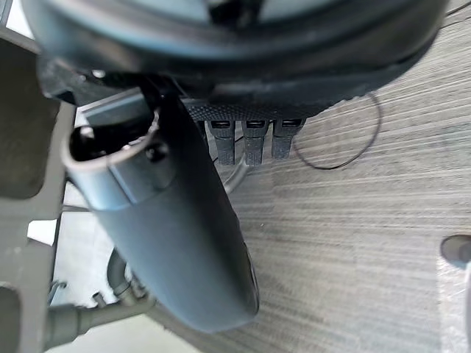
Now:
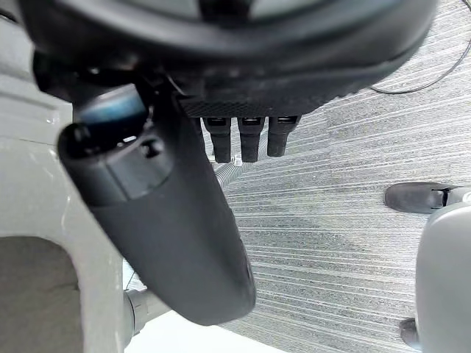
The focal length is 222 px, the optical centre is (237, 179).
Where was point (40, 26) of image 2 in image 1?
on the gripper
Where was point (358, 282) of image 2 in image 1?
[283, 318]
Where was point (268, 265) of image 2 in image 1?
hidden
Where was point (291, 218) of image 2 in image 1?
hidden
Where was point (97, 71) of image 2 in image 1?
on the gripper
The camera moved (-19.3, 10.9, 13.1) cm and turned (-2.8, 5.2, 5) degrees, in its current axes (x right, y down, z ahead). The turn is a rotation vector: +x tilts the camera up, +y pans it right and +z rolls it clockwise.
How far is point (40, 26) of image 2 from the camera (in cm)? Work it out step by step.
Match in image 1: it moves with the camera, so can't triangulate
Depth by eye ≈ 4.3 cm
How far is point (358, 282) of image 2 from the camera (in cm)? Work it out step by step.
Match in image 1: (283, 318)
Lens distortion: small
Without the rotation = (283, 318) rotated by (2.8, -5.2, -5) degrees = (272, 298)
Shift in x = 272 − 358 = -86 px
Pixels from centre = 272 − 237 = 35 px
Depth = (focal length × move right − pixels from centre × move ahead) ÷ shift = (222 × (-19.3) − 35 × 13.1) ÷ (-86) = (-4284.6 − 458.5) ÷ (-86) = -4743.1 ÷ (-86) = 55.2 cm
